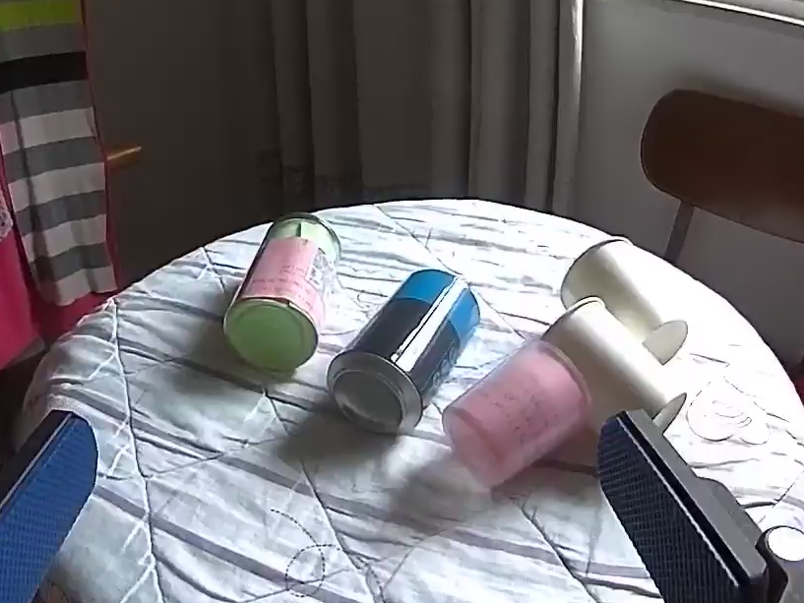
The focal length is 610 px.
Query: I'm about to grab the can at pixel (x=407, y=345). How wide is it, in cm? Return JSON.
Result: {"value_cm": 5.8}
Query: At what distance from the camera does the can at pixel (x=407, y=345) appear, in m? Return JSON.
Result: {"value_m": 0.352}
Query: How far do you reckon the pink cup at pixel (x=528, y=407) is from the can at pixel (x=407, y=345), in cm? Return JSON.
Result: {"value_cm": 8.2}
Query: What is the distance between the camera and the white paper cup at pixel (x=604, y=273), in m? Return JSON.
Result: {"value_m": 0.404}
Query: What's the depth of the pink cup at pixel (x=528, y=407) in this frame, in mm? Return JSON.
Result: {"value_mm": 305}
